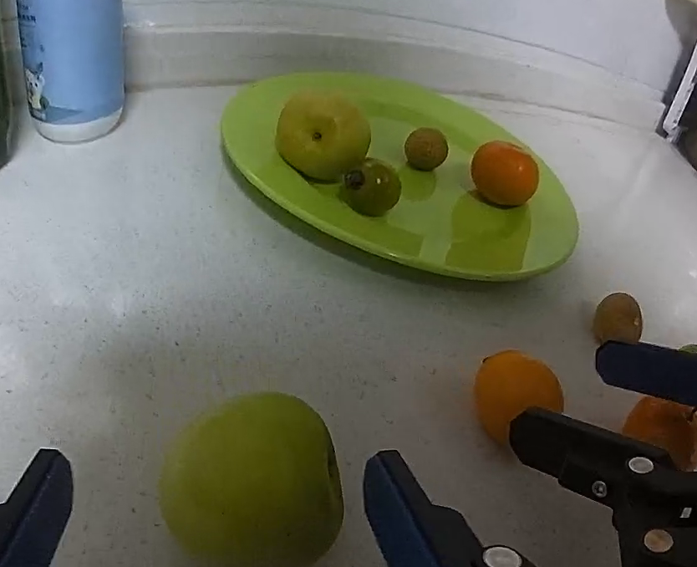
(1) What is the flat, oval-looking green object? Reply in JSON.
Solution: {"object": "plate"}
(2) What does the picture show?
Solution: Gripper fingers reach over a pale speckled countertop with several fruits, some of them on a plate, and a bottle-like container at the back.
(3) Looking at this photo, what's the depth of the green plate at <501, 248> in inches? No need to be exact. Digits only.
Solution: 10
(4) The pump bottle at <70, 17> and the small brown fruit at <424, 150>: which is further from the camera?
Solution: small brown fruit
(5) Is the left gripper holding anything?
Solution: No, its fingers are open on either side of a green fruit without clearly gripping it.
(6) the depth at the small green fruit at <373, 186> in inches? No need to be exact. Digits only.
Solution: 10
